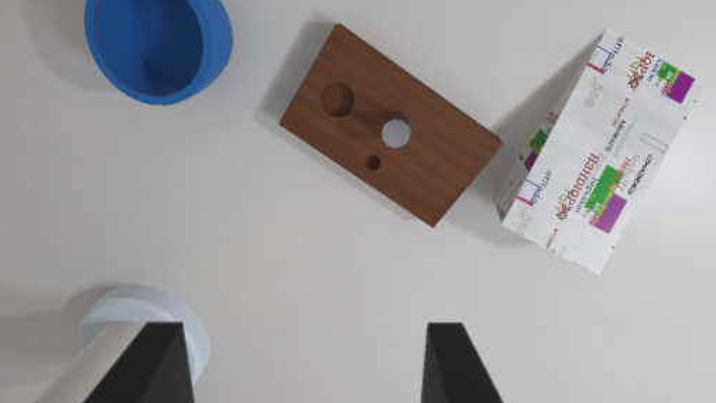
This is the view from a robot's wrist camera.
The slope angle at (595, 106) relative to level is 22°.
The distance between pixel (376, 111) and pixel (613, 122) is 12 cm.
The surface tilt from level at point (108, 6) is 88°.
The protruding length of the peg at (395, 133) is 2 cm.
